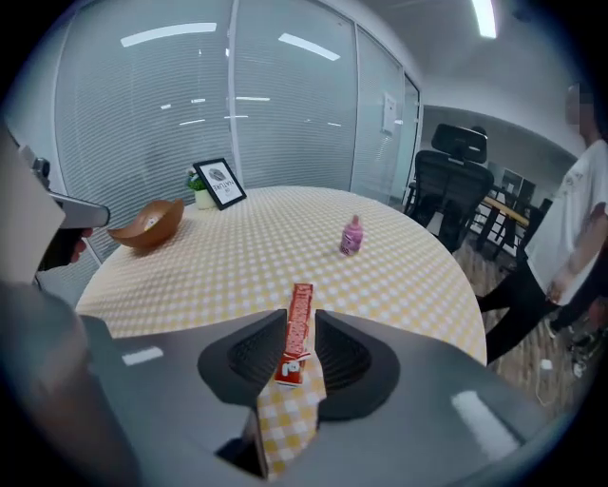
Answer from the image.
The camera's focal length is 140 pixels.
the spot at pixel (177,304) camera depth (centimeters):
16.1
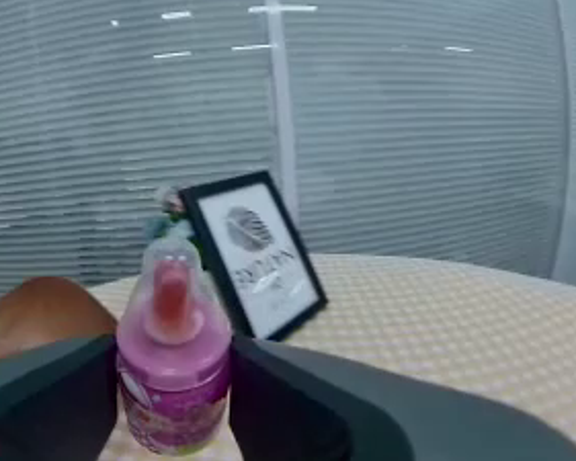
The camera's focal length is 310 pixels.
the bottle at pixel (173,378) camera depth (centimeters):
8.3
